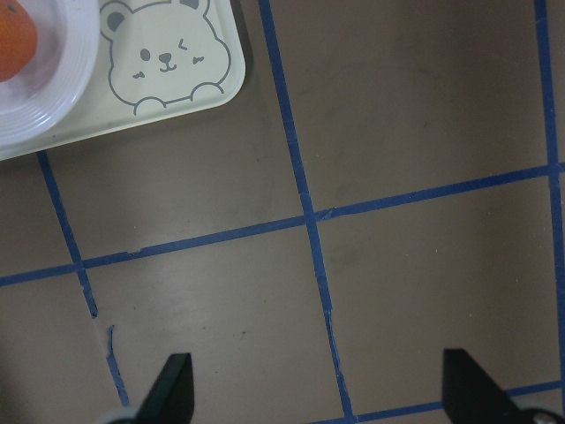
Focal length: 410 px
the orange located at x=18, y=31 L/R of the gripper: left
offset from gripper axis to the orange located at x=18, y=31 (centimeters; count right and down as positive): (-22.7, -18.4)
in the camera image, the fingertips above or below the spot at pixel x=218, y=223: below
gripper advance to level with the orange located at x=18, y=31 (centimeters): 19.0
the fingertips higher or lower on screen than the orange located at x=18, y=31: lower
